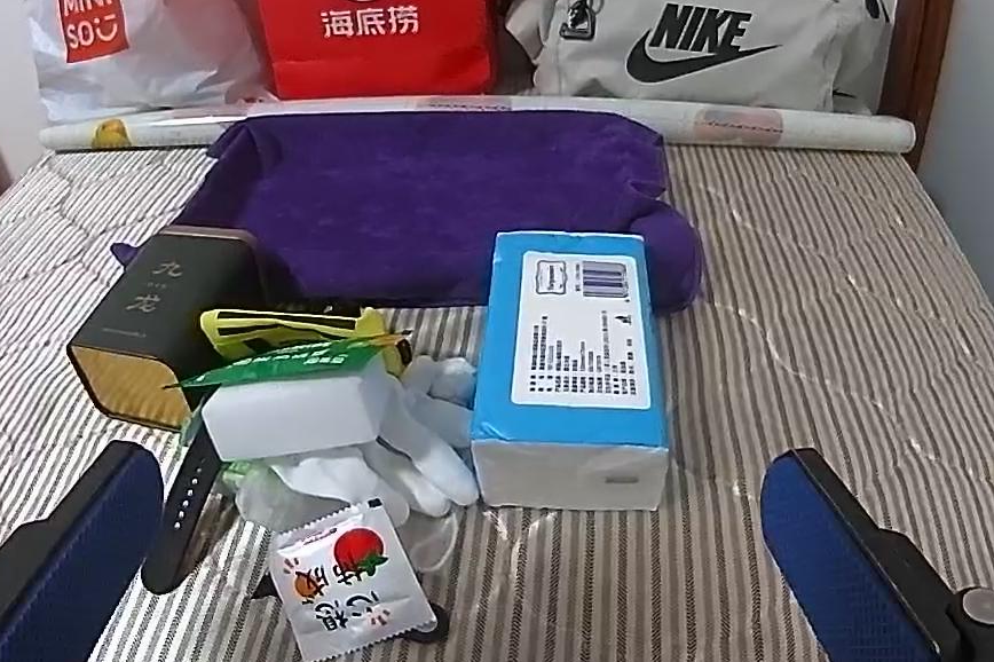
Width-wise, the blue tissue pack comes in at 3.4 in.
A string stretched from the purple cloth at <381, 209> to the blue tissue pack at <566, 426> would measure 11.4 in.
